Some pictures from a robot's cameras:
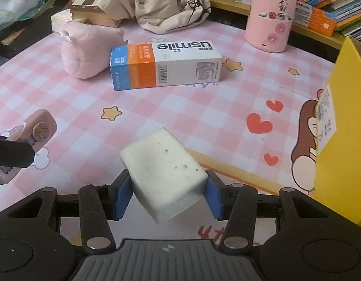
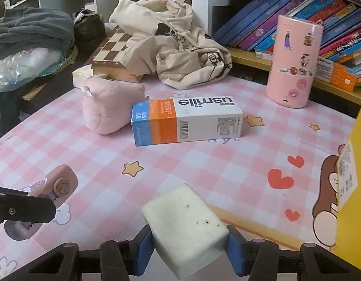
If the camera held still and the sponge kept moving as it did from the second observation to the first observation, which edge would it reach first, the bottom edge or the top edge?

the top edge

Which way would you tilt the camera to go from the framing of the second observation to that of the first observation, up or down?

down

